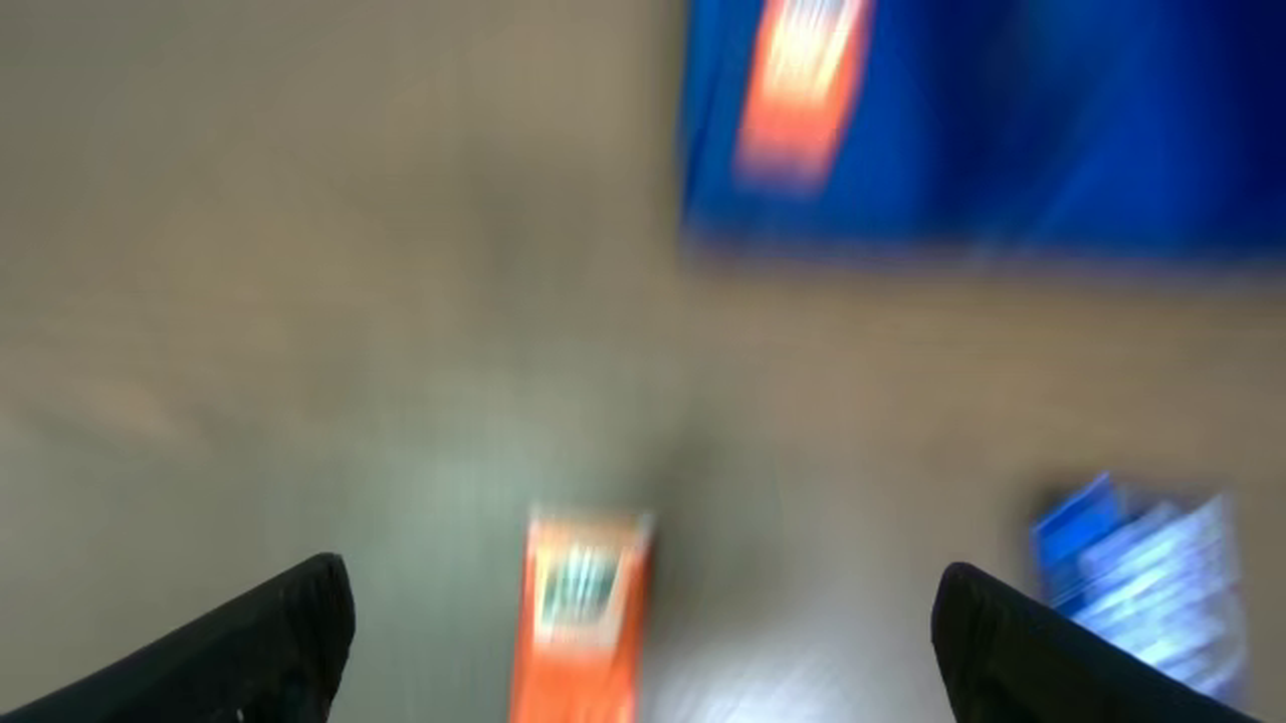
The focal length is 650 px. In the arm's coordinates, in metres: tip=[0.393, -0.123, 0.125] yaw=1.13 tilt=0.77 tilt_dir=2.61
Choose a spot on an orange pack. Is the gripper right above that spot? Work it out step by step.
Orange pack: at (778, 139)
Where the gripper would land: (617, 579)
Offset right in the picture ≈ 0.055 m
Offset up in the picture ≈ 0.162 m
Picture right, in the arm's axes = (cos(yaw), sin(yaw)) = (cos(1.13), sin(1.13)) = (0.427, 0.904)
Picture up, in the arm's axes = (-sin(yaw), cos(yaw)) = (-0.904, 0.427)
Move = offset right * picture right + offset up * picture up = 0.055 * (0.427, 0.904) + 0.162 * (-0.904, 0.427) = (-0.123, 0.119) m
New position = tip + move = (0.393, -0.123) + (-0.123, 0.119) = (0.270, -0.004) m
Distance to move = sqrt((-0.123)^2 + 0.119^2) = 0.171 m
Lined up (within 0.02 m)? 0.171 >= 0.02, so no
